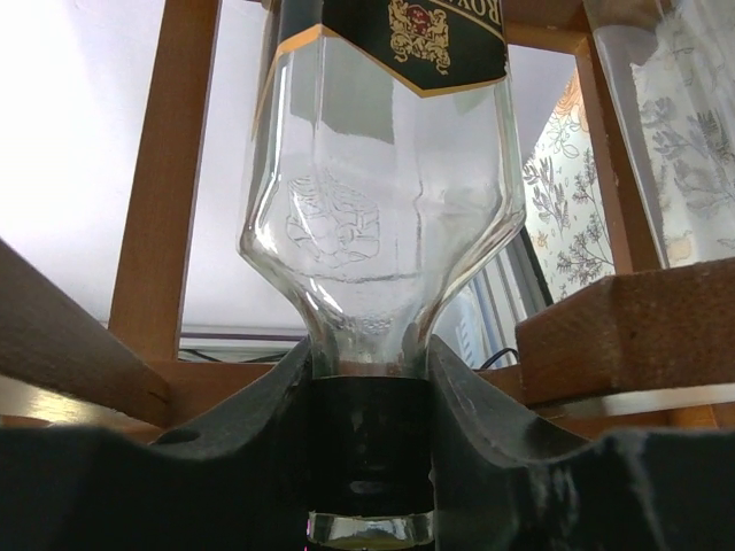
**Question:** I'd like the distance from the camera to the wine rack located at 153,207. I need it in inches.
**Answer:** Approximately 7.2 in.

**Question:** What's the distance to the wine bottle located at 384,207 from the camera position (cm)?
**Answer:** Approximately 10.6 cm.

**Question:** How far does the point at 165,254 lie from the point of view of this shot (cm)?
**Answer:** Approximately 17.9 cm.

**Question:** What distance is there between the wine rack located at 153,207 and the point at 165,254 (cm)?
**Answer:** Approximately 1.9 cm.

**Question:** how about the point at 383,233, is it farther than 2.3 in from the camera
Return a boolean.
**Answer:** True

